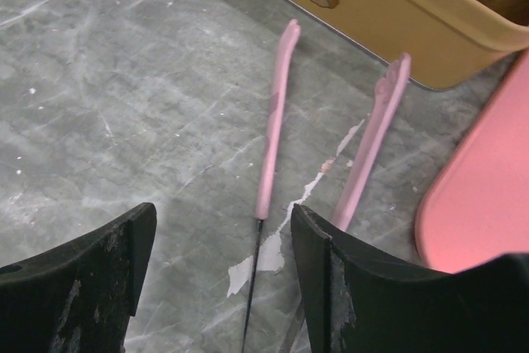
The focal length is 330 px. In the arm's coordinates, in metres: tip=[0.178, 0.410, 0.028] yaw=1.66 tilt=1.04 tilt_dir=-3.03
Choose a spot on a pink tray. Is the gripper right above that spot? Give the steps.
Pink tray: at (482, 214)
Where the gripper would land: (225, 213)
Gap right in the image ≈ 0.132 m
Gap up in the image ≈ -0.001 m
Image right, in the arm's axes = (cos(yaw), sin(yaw)) = (cos(1.66), sin(1.66)) = (-0.089, 0.996)
Image up, in the arm's axes = (-sin(yaw), cos(yaw)) = (-0.996, -0.089)
Move = gap right × image right + gap up × image up = 0.132 × (-0.089, 0.996) + (-0.001) × (-0.996, -0.089) = (-0.011, 0.132) m
New position = tip + move = (0.178, 0.410) + (-0.011, 0.132) = (0.167, 0.542) m
Distance to move = √((-0.011)² + 0.132²) = 0.132 m
Lined up (within 0.02 m)? 0.132 ≥ 0.02, so no
